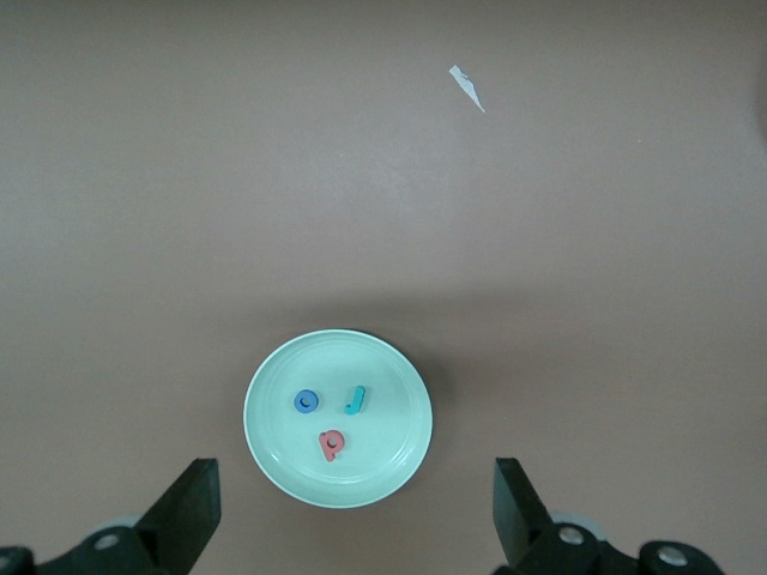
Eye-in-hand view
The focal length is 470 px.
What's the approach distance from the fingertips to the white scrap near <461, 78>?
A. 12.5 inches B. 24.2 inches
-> A
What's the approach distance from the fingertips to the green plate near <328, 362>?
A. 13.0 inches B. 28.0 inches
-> A
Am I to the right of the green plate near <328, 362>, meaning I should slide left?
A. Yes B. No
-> A
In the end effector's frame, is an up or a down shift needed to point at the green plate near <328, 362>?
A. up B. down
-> B
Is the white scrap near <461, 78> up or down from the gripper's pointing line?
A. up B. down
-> A
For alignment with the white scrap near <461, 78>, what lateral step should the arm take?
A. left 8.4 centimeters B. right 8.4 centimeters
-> B
